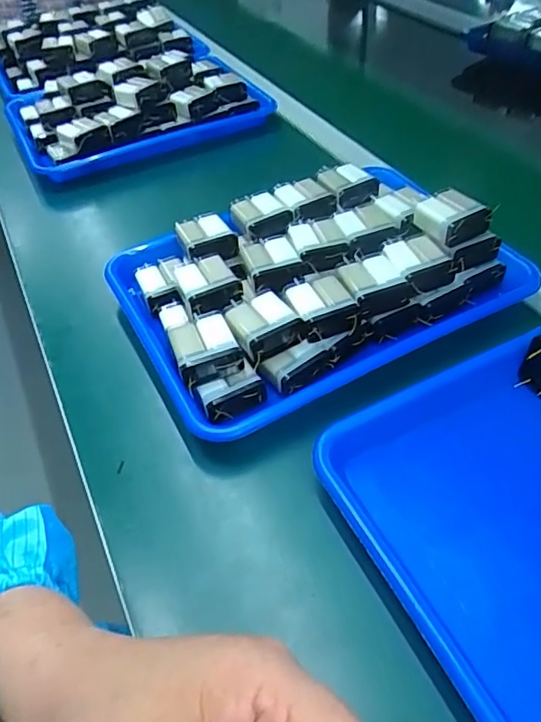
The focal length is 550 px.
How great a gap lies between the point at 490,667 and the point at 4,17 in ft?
4.49

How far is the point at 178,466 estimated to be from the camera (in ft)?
1.31

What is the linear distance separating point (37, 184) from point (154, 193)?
143mm

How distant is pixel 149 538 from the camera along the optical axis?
0.36 m

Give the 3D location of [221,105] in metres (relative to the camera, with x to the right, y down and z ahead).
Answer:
(-0.068, -0.356, 0.757)

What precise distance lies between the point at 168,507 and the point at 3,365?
1.96 meters

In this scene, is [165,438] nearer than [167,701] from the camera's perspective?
No

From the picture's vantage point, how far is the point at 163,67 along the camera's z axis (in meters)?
0.79

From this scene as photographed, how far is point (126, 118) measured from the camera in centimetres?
70.8

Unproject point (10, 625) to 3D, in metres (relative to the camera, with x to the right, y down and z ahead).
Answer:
(-0.102, 0.104, 0.219)

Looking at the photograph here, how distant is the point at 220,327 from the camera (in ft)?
1.40

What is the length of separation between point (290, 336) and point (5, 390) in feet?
6.48

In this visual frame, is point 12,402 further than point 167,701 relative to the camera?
Yes

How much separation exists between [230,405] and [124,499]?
9.9 centimetres

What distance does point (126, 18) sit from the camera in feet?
2.99

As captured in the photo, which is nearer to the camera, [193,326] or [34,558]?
[34,558]

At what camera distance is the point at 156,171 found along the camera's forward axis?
71.8 centimetres

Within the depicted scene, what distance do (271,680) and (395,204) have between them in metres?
0.46

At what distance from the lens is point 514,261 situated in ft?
1.63

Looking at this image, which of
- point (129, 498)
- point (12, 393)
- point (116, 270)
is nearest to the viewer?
point (129, 498)

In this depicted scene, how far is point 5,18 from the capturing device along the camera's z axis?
111.9 centimetres

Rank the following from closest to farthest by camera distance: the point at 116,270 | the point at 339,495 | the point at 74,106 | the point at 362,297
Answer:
1. the point at 339,495
2. the point at 362,297
3. the point at 116,270
4. the point at 74,106

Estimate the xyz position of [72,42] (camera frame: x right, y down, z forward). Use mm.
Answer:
(-317, -511, 869)
